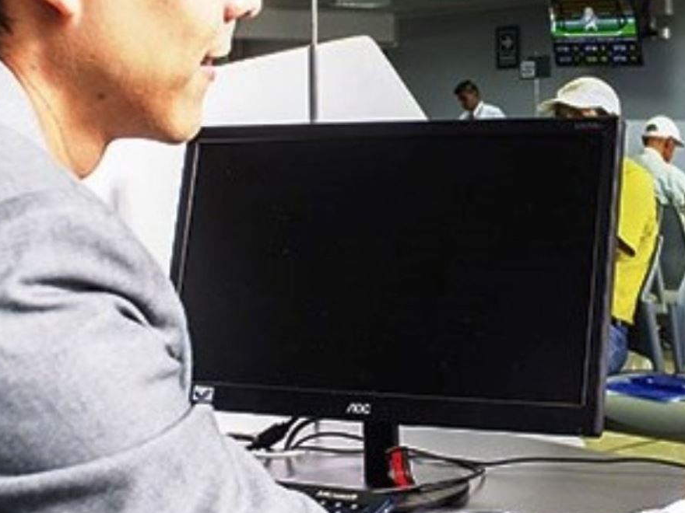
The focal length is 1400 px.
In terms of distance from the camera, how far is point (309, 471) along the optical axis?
1.64m

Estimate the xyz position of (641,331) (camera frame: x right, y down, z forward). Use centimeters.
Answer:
(109, 28, 509)

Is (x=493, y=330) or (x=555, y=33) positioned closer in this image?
(x=493, y=330)

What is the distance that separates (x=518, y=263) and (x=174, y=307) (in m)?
0.64

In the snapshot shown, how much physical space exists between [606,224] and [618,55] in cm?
1109

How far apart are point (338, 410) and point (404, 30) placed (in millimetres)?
13113

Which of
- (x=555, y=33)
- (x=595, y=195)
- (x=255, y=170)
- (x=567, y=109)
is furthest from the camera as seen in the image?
(x=555, y=33)

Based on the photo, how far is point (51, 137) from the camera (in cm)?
77

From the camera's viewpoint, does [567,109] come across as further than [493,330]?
Yes

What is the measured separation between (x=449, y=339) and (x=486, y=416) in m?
0.08

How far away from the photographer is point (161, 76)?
2.58 ft

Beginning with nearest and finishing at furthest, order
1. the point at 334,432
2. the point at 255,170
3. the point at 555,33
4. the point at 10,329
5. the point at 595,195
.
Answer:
the point at 10,329 → the point at 595,195 → the point at 255,170 → the point at 334,432 → the point at 555,33

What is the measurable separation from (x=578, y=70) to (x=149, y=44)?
1197 cm

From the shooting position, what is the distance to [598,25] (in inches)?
472

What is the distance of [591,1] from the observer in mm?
11935

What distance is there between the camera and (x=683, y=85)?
1174 cm

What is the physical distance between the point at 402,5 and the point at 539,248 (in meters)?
12.1

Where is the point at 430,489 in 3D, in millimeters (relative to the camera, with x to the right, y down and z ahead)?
(90, 240, 1453)

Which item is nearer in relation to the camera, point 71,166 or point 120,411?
point 120,411

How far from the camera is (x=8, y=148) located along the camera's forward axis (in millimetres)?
651

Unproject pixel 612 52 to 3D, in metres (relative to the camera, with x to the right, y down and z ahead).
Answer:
(2.34, -1.78, 12.02)

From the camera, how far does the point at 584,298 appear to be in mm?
1238

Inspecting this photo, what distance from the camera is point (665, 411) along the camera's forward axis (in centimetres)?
192
